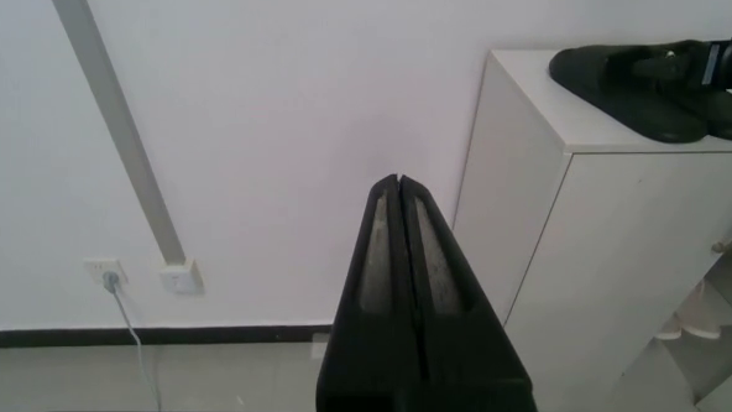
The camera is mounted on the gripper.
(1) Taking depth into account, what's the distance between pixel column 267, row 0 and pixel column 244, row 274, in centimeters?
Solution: Estimated: 45.9 centimeters.
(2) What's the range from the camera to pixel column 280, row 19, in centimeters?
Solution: I'd estimate 46.1 centimeters.
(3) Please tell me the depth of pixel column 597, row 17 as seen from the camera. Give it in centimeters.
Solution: Roughly 48.9 centimeters.
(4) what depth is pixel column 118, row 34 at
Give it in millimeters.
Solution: Approximately 458 millimeters.
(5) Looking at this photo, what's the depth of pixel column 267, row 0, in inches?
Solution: The camera is 17.7 inches from pixel column 267, row 0.
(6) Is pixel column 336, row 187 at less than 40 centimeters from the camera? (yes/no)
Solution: No.
